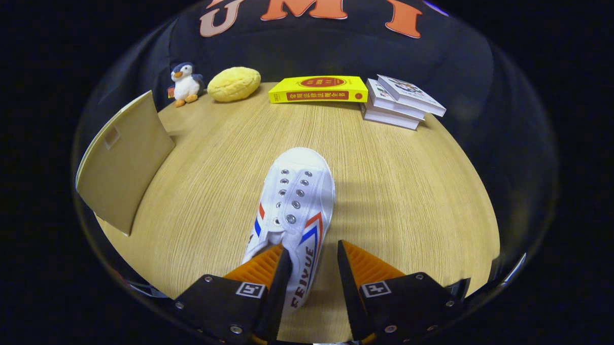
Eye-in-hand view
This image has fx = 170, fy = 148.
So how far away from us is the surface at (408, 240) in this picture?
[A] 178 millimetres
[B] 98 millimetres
A
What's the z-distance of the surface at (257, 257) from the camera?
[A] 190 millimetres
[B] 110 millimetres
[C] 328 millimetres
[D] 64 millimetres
B
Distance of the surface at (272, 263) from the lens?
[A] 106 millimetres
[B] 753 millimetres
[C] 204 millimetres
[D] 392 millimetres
A
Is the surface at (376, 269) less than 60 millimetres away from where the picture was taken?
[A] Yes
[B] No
B
